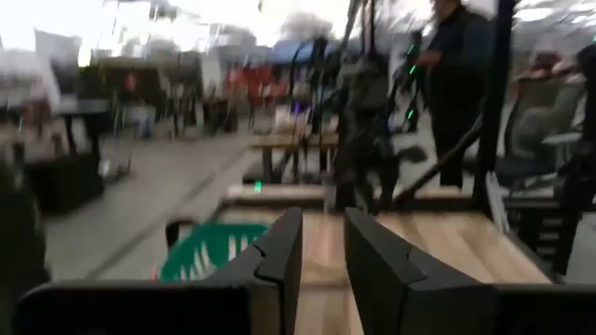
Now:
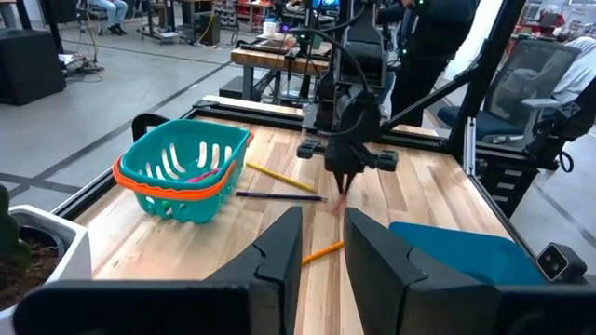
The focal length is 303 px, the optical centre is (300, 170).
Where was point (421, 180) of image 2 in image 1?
[454, 247]
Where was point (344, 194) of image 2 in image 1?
hidden
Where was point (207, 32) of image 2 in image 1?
[225, 124]
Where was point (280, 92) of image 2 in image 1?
[299, 170]
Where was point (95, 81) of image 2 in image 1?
[129, 184]
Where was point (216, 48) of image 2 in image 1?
[235, 137]
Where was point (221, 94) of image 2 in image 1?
[244, 181]
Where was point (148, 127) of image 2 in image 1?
[180, 230]
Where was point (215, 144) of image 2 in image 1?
[243, 238]
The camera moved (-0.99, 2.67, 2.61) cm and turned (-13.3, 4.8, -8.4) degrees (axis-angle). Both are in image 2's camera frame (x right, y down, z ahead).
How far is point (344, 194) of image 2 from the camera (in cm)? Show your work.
Match in image 1: hidden, so can't triangulate
Estimated depth ≈ 58.6 cm
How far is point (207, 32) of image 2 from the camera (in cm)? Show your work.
Match in image 1: (225, 124)
Lens distortion: small
Corrected for the turn = (225, 124) rotated by (13.3, -4.8, 8.4) degrees = (205, 32)
Shift in x = 205 − 207 = -2 px, too small to triangulate
Estimated depth ≈ 589.7 cm
